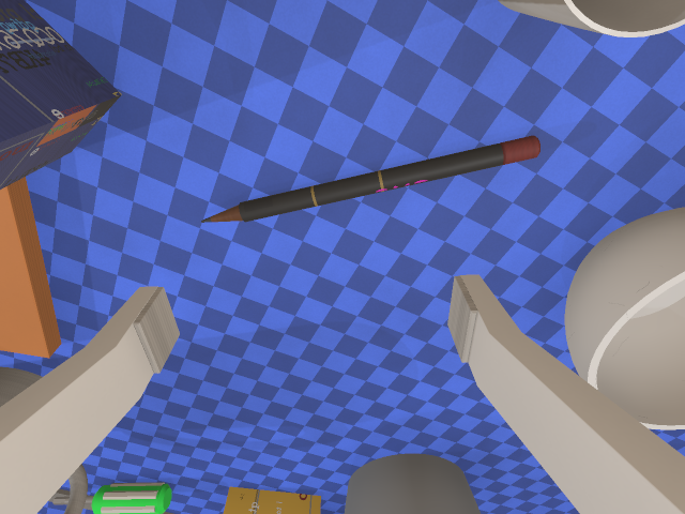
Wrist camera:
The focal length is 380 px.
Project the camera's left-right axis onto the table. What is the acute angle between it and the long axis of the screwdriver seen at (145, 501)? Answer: ~2 deg
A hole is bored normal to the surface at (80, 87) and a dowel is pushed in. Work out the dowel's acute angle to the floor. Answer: ~0 deg
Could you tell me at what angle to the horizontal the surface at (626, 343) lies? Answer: ~58 deg
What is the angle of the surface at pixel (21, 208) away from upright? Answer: ~0 deg
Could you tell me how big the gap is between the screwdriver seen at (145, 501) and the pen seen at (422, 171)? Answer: ~251mm
